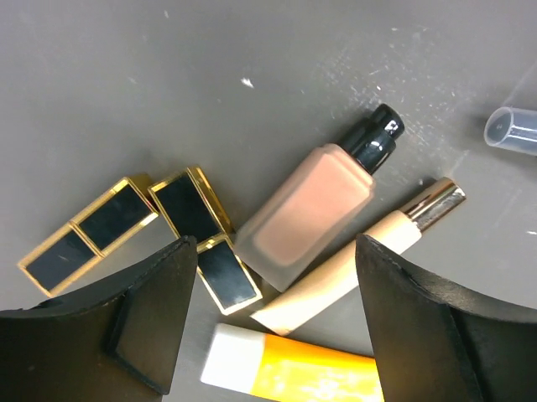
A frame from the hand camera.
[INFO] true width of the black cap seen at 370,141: 0.8 in
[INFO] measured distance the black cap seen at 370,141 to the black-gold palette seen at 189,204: 3.5 in
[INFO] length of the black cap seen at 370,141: 1.2 in
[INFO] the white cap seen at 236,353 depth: 7.0 in
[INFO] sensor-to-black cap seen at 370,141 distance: 6.0 in
